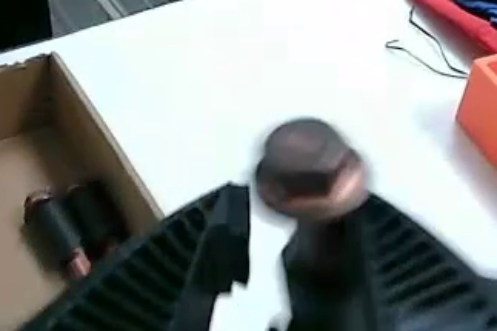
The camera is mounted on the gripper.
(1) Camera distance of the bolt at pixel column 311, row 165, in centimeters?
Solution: 12.0 centimeters, roughly.
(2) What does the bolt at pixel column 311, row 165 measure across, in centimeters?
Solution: 2.0 centimeters or so.
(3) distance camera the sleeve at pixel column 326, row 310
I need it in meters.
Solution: Estimated at 0.137 meters.
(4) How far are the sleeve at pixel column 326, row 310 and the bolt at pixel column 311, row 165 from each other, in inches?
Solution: Straight line: 1.4 inches.
